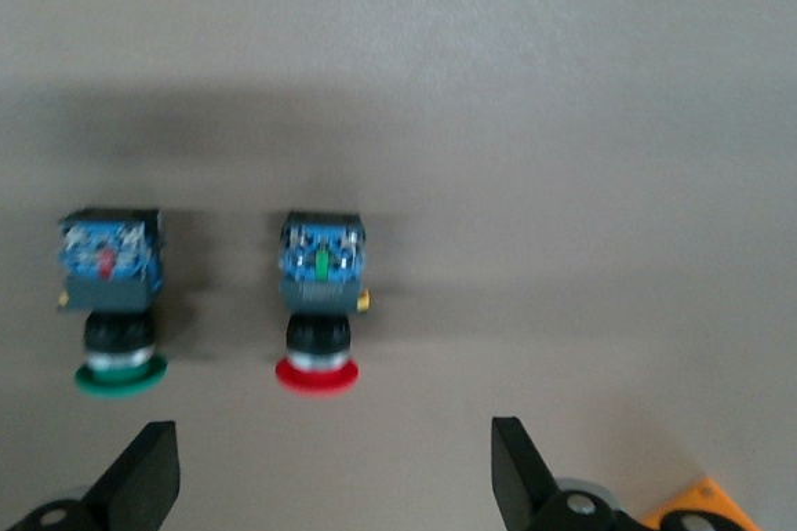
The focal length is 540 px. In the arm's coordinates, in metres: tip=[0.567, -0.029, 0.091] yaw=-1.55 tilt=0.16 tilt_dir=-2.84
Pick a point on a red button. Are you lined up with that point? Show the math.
Red button: pixel (317, 378)
Spot straight below the gripper: (335, 324)
Offset right in the image ≈ -0.009 m
Offset up in the image ≈ -0.027 m
Image right, in the arm's axes = (cos(yaw), sin(yaw)) = (cos(-1.55), sin(-1.55)) = (0.021, -1.000)
Image up, in the arm's axes = (-sin(yaw), cos(yaw)) = (1.000, 0.021)
Move = offset right · image right + offset up · image up = -0.009 · (0.021, -1.000) + (-0.027) · (1.000, 0.021) = (-0.027, 0.008) m
Target = tip + move = (0.567, -0.029) + (-0.027, 0.008) = (0.540, -0.021) m
Distance to move = √((-0.027)² + 0.008²) = 0.028 m
Lined up (within 0.02 m)? 0.028 ≥ 0.02, so no
